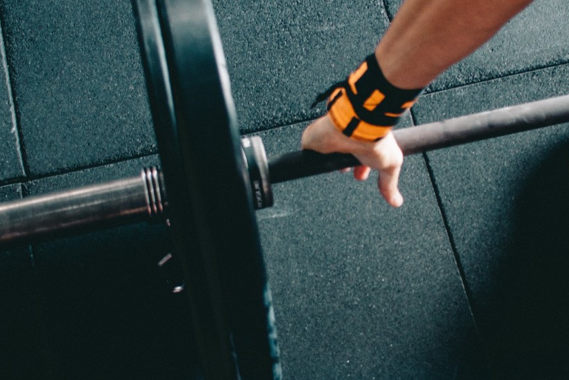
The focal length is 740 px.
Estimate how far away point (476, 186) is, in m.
1.092
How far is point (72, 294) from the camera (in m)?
1.049
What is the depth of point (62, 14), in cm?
117.0
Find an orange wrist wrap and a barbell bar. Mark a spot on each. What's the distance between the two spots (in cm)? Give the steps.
Orange wrist wrap: pixel (367, 103), depth ~ 72.7 cm
Barbell bar: pixel (258, 175), depth ~ 72.7 cm
Offset across the image ~ 12.9 cm
Depth offset = 72.7 - 72.7 = 0.0 cm
Distance = sqrt(offset across the image**2 + depth offset**2) = sqrt(12.9**2 + 0.0**2) = 12.9 cm
